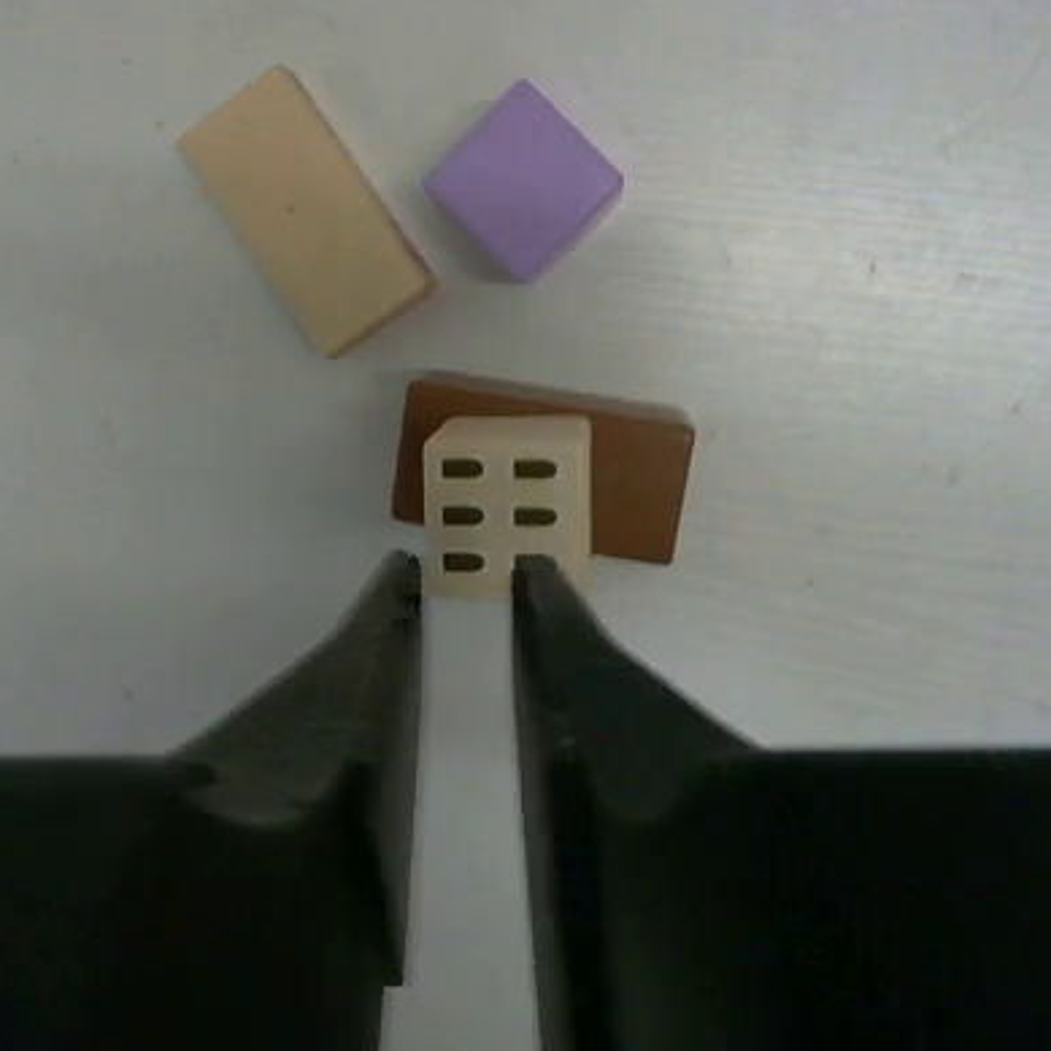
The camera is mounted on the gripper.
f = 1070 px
**Question:** Counting pixel columns from the left edge, does the dark brown block near x=644, y=441 sit in a lower-numbered column than the long light tan block near x=271, y=160? Return JSON.
**Answer:** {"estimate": "no"}

**Question:** Turning the picture 90 degrees anticlockwise into portrait, which half would hold the long light tan block near x=271, y=160, the bottom or top? Return JSON.
**Answer:** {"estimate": "bottom"}

